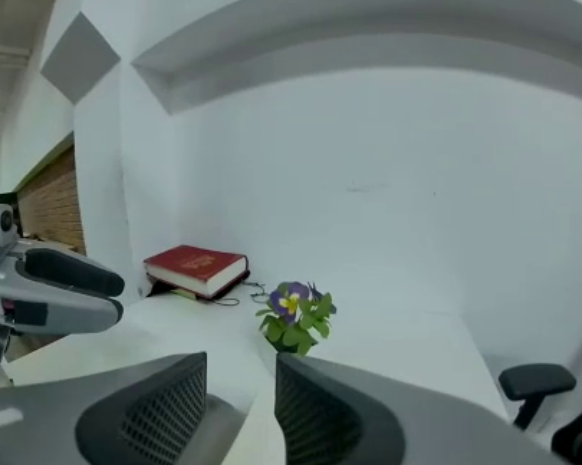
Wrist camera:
In this image, point (151, 142) is behind point (63, 256) by roughly 417 mm.
The depth at point (421, 121) is 419 mm.
Along the camera's viewing axis, point (338, 128) is 473 mm out.
Of point (81, 237) and point (420, 315), the shallower in depth is point (420, 315).
The camera is separated from point (165, 165) by 604 mm.
